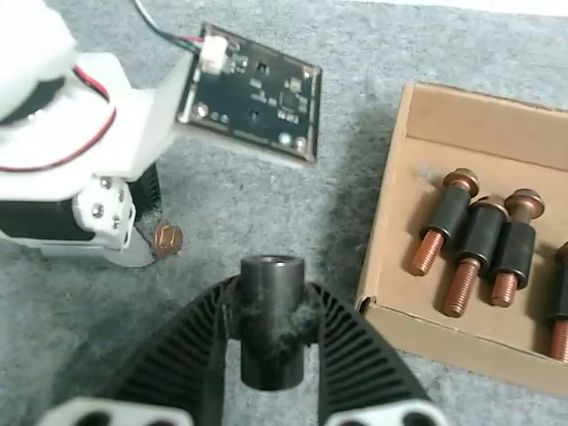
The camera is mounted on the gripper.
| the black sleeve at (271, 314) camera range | 10.6 centimeters |
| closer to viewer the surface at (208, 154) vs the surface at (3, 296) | the surface at (3, 296) |
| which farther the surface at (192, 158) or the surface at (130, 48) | the surface at (130, 48) |
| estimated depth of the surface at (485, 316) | 19.2 centimeters |
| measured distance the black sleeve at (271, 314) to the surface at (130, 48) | 30.0 centimeters |
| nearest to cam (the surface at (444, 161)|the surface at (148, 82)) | the surface at (444, 161) |
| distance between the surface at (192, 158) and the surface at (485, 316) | 18.7 centimeters |
